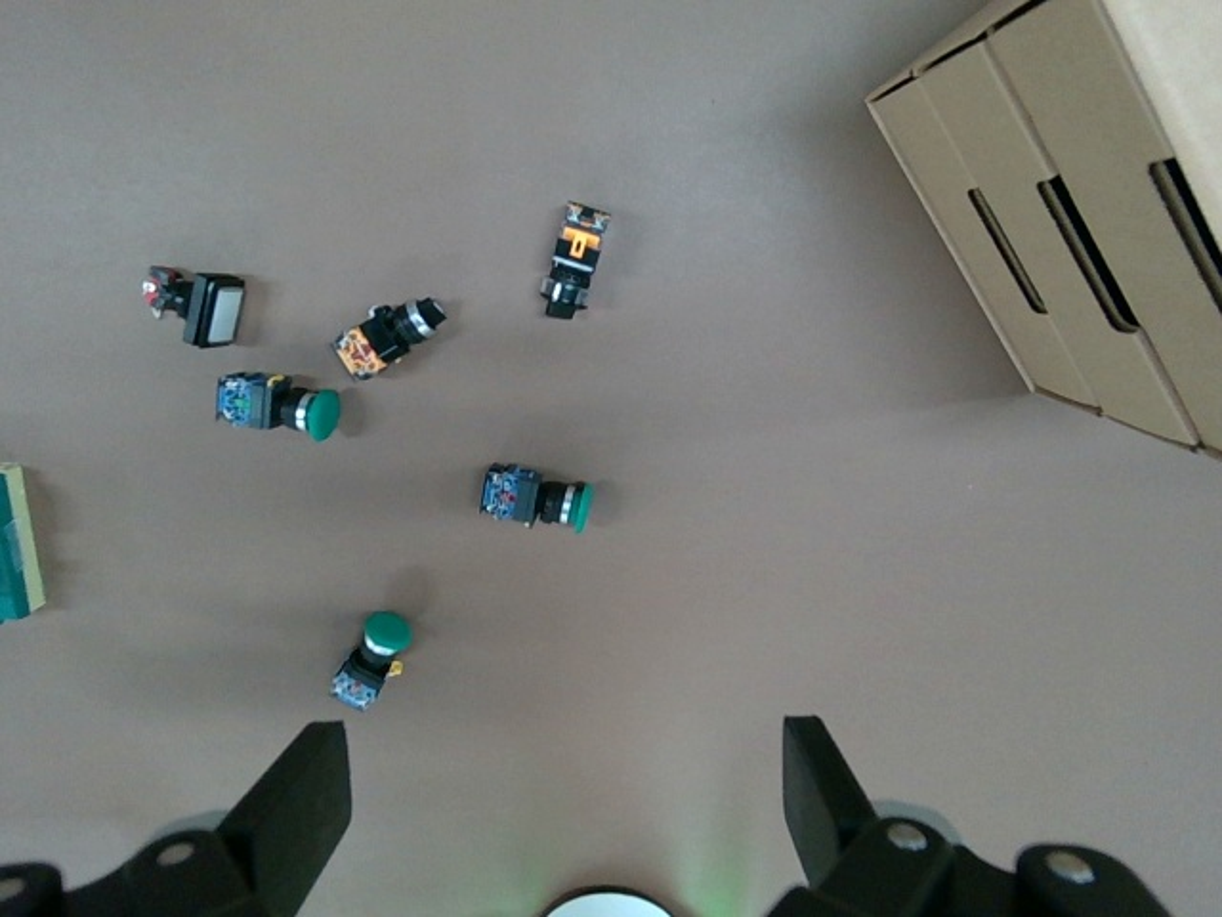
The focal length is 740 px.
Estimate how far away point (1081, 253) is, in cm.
36.0
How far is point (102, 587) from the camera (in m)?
0.597
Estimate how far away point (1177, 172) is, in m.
0.270
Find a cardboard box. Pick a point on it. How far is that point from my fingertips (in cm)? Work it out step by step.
Where the fingertips would meet: at (567, 730), depth ≈ 16.4 cm
Cardboard box: at (23, 597), depth ≈ 57.5 cm
Ahead = object depth − fingertip depth = 57.5 − 16.4 = 41.1 cm
Right of the fingertips ≈ -45.4 cm
Down from the fingertips ≈ 4.7 cm
Distance = √(ahead² + right² + down²) = √(41.1² + (-45.4)² + 4.7²) = 61.4 cm
